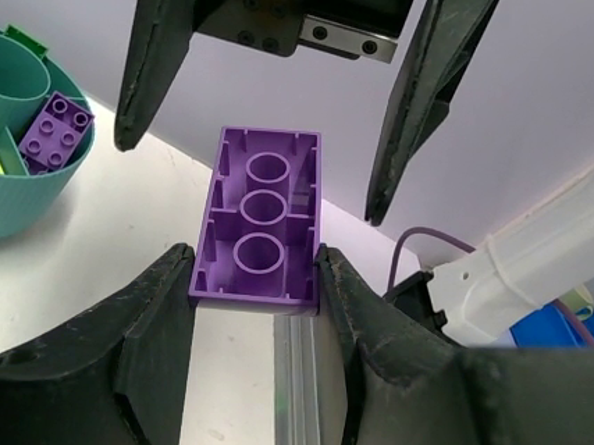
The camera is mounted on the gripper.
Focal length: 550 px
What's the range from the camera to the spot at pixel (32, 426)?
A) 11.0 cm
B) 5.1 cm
B

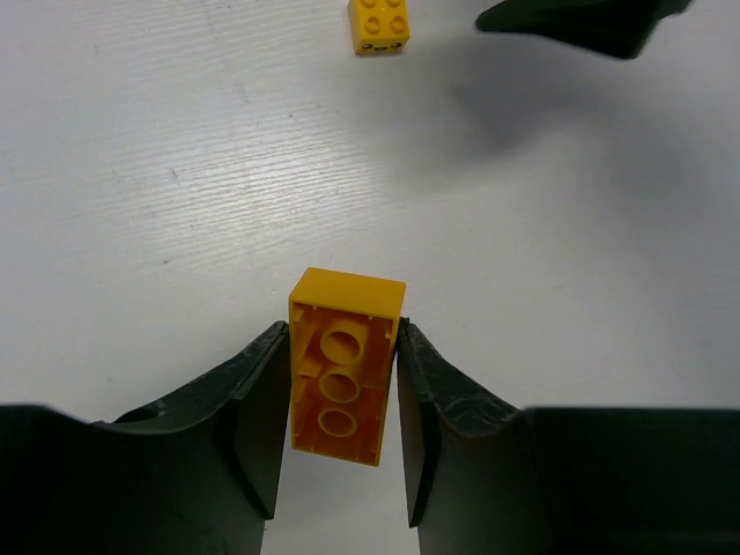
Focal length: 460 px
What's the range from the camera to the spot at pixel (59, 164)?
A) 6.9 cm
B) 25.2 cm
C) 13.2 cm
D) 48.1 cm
B

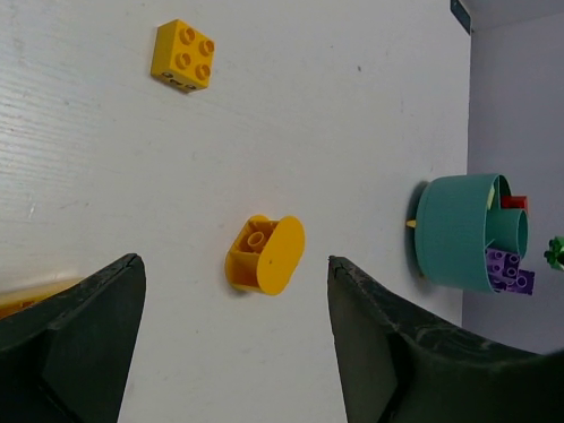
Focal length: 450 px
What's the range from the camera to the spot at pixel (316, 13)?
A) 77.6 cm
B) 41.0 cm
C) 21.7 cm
B

